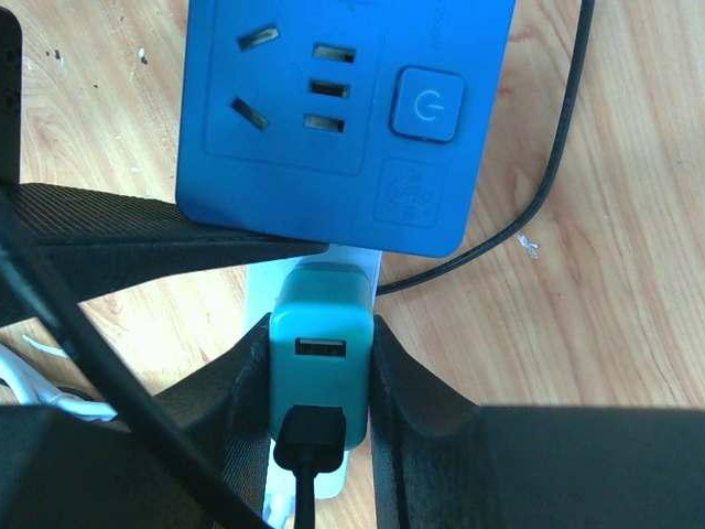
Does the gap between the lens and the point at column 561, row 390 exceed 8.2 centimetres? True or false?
true
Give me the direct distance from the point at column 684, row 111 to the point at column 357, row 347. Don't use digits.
thirteen centimetres
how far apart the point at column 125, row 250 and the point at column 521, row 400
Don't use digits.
seventeen centimetres
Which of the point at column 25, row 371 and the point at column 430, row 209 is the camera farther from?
the point at column 25, row 371
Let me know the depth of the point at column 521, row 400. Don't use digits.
nineteen centimetres
